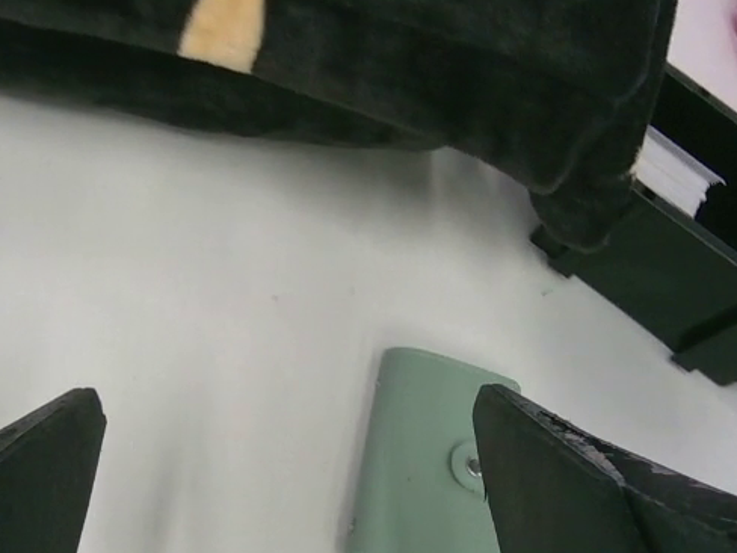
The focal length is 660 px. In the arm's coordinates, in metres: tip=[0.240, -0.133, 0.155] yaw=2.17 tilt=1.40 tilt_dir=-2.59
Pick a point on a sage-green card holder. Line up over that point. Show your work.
Sage-green card holder: at (422, 531)
Spot straight below the gripper: (198, 529)
Gap right in the image ≈ 0.097 m
Gap up in the image ≈ 0.003 m
Image right, in the arm's axes = (cos(yaw), sin(yaw)) = (cos(2.17), sin(2.17)) = (-0.564, 0.826)
Image up, in the arm's axes = (-sin(yaw), cos(yaw)) = (-0.826, -0.564)
Move = gap right × image right + gap up × image up = 0.097 × (-0.564, 0.826) + 0.003 × (-0.826, -0.564) = (-0.057, 0.078) m
Goal = tip + move = (0.240, -0.133) + (-0.057, 0.078) = (0.183, -0.055) m
Distance to move = √((-0.057)² + 0.078²) = 0.097 m
Lined up before moving (within 0.02 m)? 0.097 ≥ 0.02, so no
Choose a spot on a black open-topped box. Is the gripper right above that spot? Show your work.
Black open-topped box: at (716, 274)
Spot straight below the gripper: (198, 529)
Gap right in the image ≈ 0.246 m
Gap up in the image ≈ 0.124 m
Image right, in the arm's axes = (cos(yaw), sin(yaw)) = (cos(2.17), sin(2.17)) = (-0.564, 0.826)
Image up, in the arm's axes = (-sin(yaw), cos(yaw)) = (-0.826, -0.564)
Move = gap right × image right + gap up × image up = 0.246 × (-0.564, 0.826) + 0.124 × (-0.826, -0.564) = (-0.241, 0.133) m
Goal = tip + move = (0.240, -0.133) + (-0.241, 0.133) = (-0.001, 0.000) m
Distance to move = √((-0.241)² + 0.133²) = 0.275 m
Lined up (within 0.02 m)? 0.275 ≥ 0.02, so no
